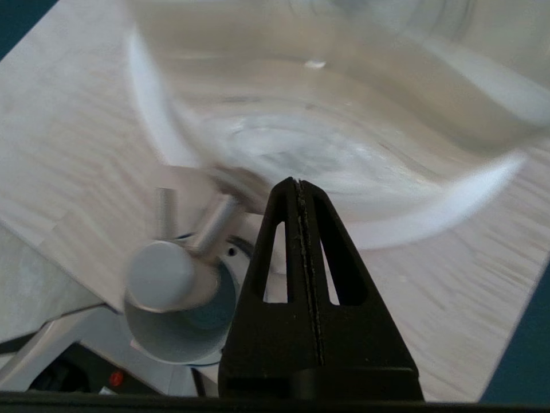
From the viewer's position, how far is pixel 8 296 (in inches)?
45.11

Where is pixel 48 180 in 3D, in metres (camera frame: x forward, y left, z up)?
(0.398, 0.251, 0.029)

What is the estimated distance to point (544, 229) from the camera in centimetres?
41.8

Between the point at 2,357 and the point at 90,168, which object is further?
the point at 2,357

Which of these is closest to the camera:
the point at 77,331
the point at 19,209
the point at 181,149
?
the point at 181,149

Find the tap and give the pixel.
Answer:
(165,276)

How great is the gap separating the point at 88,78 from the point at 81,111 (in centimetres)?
4.2

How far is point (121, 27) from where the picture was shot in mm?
446

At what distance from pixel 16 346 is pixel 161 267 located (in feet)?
3.366

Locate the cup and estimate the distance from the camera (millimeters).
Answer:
(170, 339), 230 millimeters

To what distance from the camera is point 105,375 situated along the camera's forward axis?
33.36 inches

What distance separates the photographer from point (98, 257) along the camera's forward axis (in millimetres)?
384

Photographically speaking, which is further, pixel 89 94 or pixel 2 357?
pixel 2 357

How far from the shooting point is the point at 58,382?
33.90 inches

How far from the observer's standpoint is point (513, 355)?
0.388 metres

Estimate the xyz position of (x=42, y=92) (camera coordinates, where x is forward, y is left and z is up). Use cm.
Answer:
(42.1, 27.3, 13.4)

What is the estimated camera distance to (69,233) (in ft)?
1.269

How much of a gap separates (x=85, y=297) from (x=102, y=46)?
36.92 inches

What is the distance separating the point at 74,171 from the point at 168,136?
29.6 centimetres
